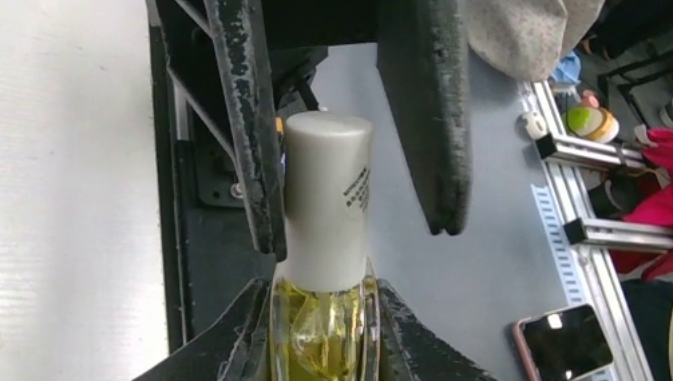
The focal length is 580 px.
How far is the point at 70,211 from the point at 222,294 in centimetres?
12.7

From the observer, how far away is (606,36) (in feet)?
10.35

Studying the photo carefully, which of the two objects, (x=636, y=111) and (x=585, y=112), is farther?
(x=636, y=111)

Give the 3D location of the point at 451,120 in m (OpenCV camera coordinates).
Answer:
(0.020, -0.012, 0.102)

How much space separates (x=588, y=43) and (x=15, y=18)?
10.414 ft

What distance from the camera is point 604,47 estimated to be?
10.445 ft

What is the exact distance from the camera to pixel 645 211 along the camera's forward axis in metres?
0.87

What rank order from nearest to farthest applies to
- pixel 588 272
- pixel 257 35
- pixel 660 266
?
1. pixel 257 35
2. pixel 588 272
3. pixel 660 266

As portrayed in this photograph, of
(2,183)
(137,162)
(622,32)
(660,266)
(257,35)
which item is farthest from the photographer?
(622,32)

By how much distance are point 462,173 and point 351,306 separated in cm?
3.4

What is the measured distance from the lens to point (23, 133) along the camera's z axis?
42.1cm

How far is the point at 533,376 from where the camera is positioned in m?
0.60

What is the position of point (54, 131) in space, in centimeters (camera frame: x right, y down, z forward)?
(-21.2, -4.4, 43.6)

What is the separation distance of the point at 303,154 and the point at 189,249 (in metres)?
0.37

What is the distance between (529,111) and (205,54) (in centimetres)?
73.3

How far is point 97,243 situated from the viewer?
16.37 inches

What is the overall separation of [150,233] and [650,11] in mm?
3148

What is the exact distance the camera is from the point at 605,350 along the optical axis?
0.67m

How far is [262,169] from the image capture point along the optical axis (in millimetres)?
105

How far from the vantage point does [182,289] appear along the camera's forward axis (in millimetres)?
435

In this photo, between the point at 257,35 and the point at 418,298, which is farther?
the point at 418,298

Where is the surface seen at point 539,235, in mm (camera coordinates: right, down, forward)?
(253, 57, 722)

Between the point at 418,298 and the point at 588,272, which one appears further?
the point at 588,272
